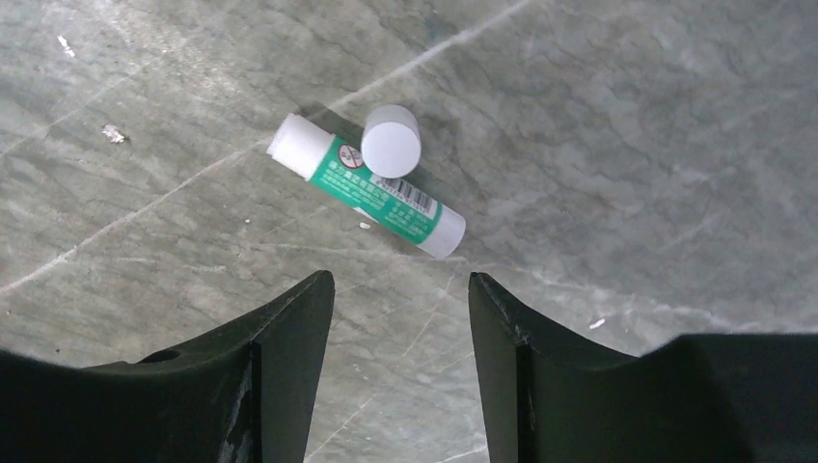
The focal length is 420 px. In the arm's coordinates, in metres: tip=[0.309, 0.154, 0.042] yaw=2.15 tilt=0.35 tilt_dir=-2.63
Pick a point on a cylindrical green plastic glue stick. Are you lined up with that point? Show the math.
Cylindrical green plastic glue stick: at (313, 153)
Where the gripper would land: (401, 233)
Offset right in the image ≈ -0.028 m
Offset up in the image ≈ 0.042 m
Image right, in the arm's axes = (cos(yaw), sin(yaw)) = (cos(2.15), sin(2.15)) = (-0.547, 0.837)
Image up, in the arm's axes = (-sin(yaw), cos(yaw)) = (-0.837, -0.547)
Move = offset right · image right + offset up · image up = -0.028 · (-0.547, 0.837) + 0.042 · (-0.837, -0.547) = (-0.020, -0.046) m
Target = tip + move = (0.309, 0.154) + (-0.020, -0.046) = (0.289, 0.108) m
Distance to move = √((-0.020)² + (-0.046)²) = 0.050 m
Lined up (within 0.02 m)? 0.050 ≥ 0.02, so no
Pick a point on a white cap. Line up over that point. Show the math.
White cap: at (390, 144)
Where the gripper would land: (401, 233)
Offset right in the image ≈ -0.003 m
Offset up in the image ≈ 0.047 m
Image right, in the arm's axes = (cos(yaw), sin(yaw)) = (cos(2.15), sin(2.15)) = (-0.547, 0.837)
Image up, in the arm's axes = (-sin(yaw), cos(yaw)) = (-0.837, -0.547)
Move = offset right · image right + offset up · image up = -0.003 · (-0.547, 0.837) + 0.047 · (-0.837, -0.547) = (-0.038, -0.028) m
Target = tip + move = (0.309, 0.154) + (-0.038, -0.028) = (0.271, 0.126) m
Distance to move = √((-0.038)² + (-0.028)²) = 0.047 m
Already lined up (within 0.02 m)? 0.047 ≥ 0.02, so no
